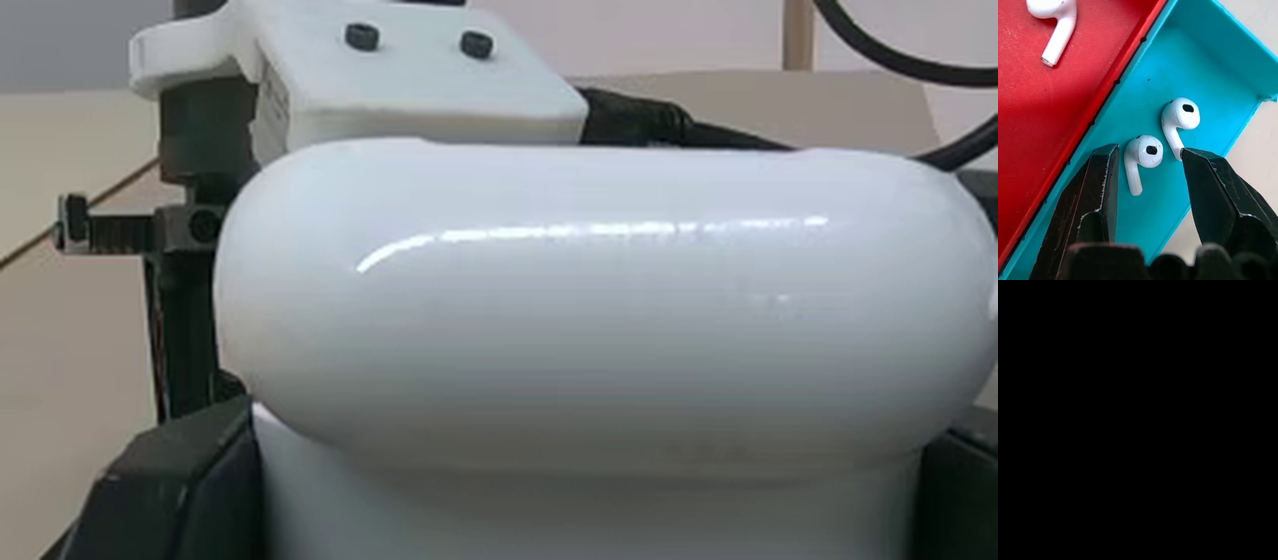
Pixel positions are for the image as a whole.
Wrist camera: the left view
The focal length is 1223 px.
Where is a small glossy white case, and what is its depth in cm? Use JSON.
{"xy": [608, 460], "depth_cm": 8.1}
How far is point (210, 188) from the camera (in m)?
0.23
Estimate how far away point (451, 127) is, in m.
0.17
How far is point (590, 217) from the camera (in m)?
0.08
